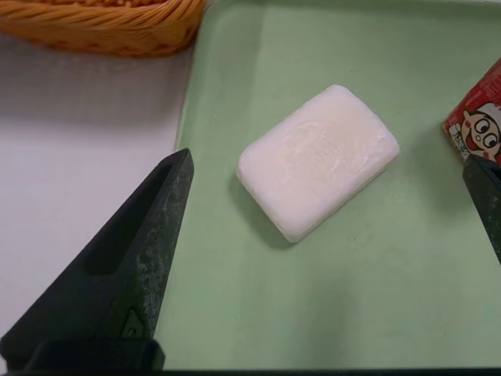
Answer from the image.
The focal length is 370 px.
i wonder if the white block at (317, 159) is wider than 0.14 metres
Return a boolean. False
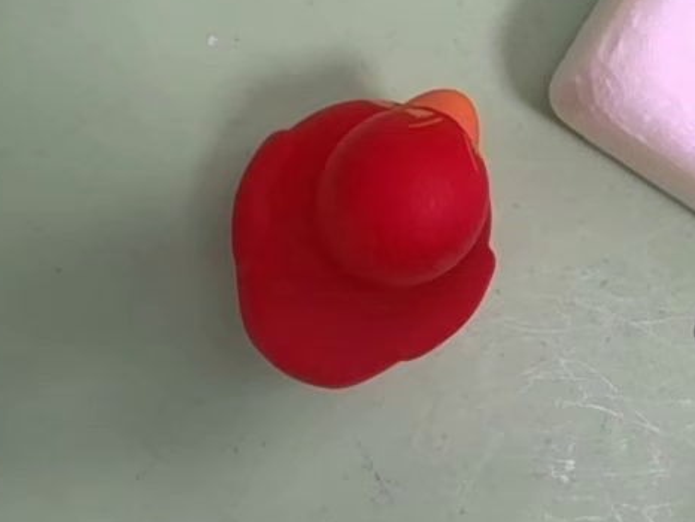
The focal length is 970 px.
i wonder if the red toy duck at (364, 245) is wider than 0.03 metres
Return a boolean. True
